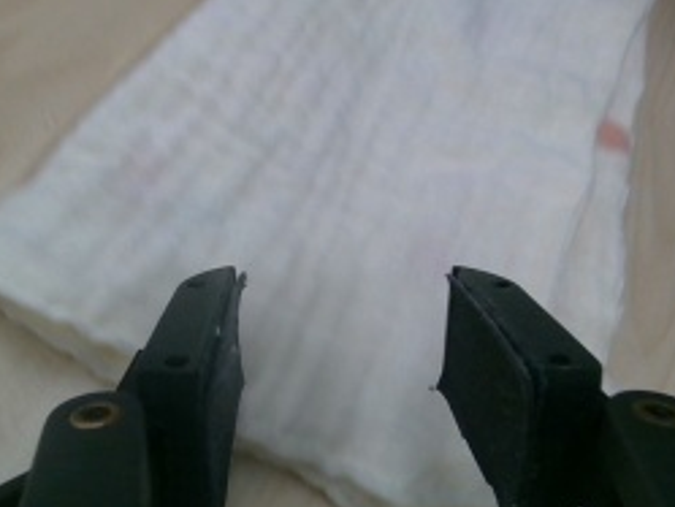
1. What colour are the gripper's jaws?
Black
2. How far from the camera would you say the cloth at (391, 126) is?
0.187 meters
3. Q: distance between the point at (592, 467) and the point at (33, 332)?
0.110 meters
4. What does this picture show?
A folded white cloth lies on a light wood-look surface, with the two black jaws of a gripper open in front of it.
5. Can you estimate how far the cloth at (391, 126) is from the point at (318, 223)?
0.048 meters
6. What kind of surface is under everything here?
A light wood-look surface
